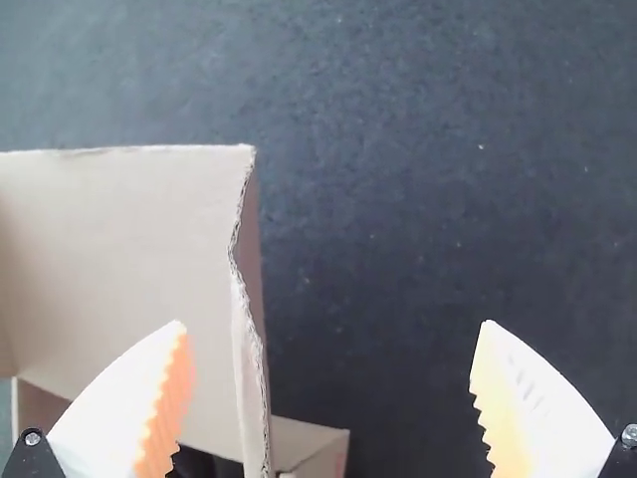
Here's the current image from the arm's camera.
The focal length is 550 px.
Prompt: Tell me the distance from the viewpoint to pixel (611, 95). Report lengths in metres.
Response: 0.264 metres

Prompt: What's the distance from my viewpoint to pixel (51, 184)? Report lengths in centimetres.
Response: 20.7 centimetres

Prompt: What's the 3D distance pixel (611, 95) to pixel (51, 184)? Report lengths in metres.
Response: 0.296 metres

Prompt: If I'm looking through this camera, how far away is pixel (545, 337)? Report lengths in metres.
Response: 0.261 metres

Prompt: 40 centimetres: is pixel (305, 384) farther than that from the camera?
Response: no

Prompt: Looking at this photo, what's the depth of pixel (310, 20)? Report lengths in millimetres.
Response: 329 millimetres

